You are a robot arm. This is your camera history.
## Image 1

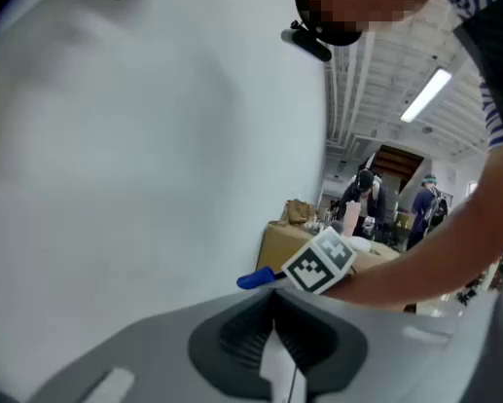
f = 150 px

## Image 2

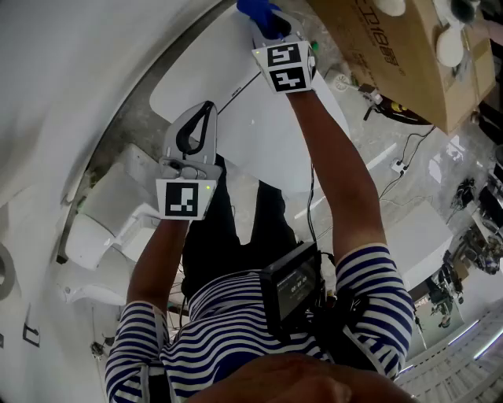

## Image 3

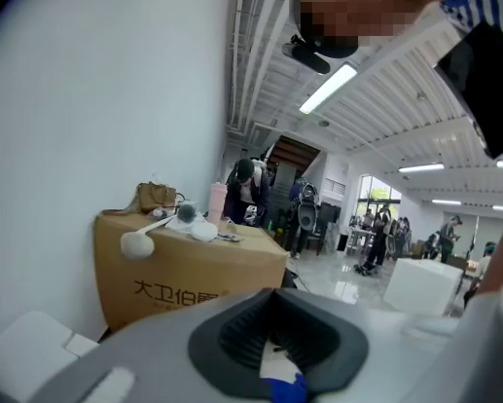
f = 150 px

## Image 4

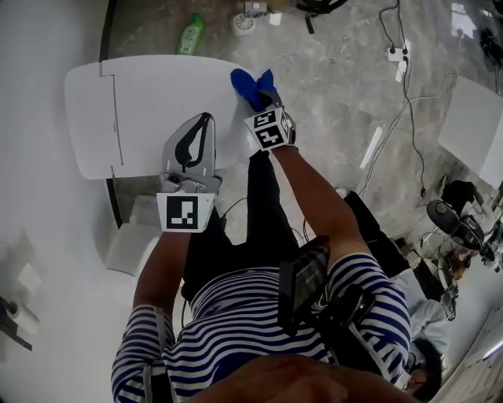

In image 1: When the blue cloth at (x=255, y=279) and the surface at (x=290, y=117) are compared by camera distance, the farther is the surface at (x=290, y=117).
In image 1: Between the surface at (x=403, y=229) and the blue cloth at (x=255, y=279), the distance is 3364 mm.
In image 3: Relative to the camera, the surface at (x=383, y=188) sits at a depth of 3592 mm.
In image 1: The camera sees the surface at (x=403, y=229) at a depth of 1939 mm.
